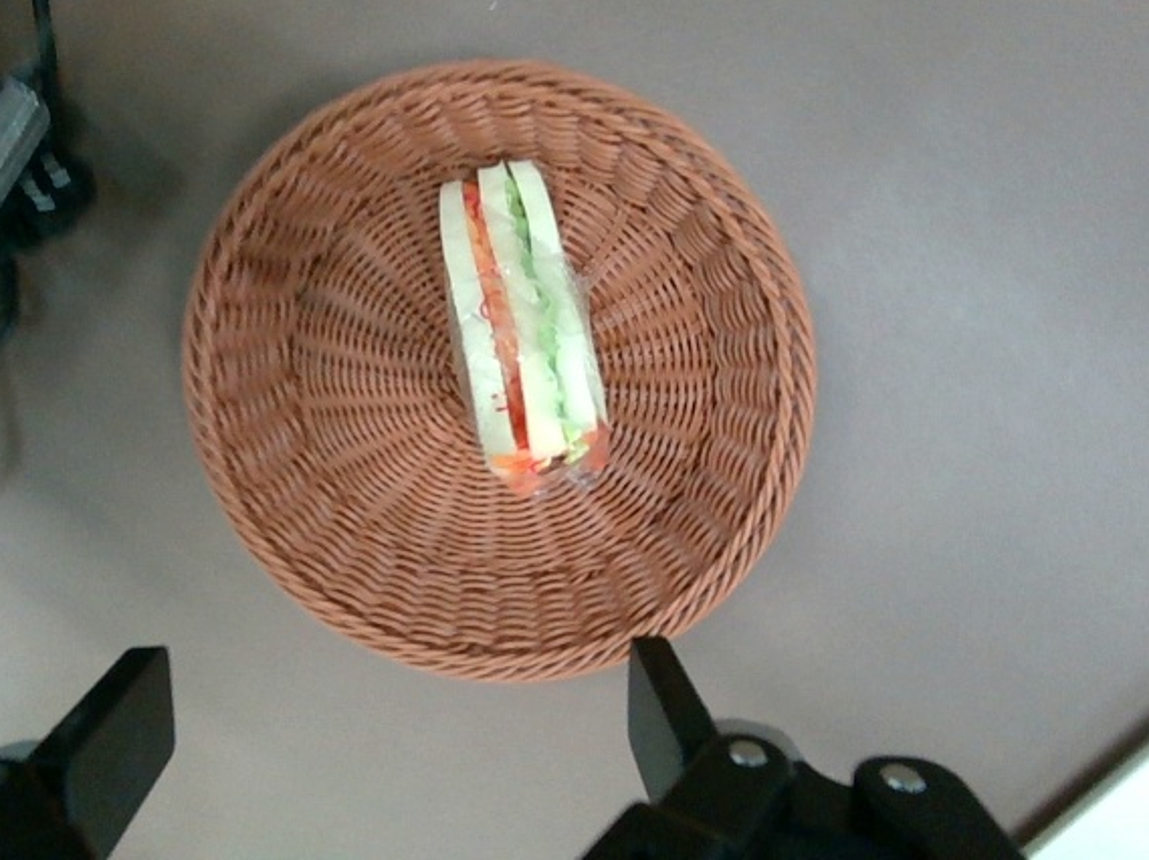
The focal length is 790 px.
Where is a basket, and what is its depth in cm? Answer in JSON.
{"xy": [309, 475], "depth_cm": 42.1}
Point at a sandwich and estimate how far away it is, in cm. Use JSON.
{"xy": [519, 334], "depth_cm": 30.0}
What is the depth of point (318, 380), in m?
0.411
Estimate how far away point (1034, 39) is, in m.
0.348
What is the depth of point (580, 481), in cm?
40.1
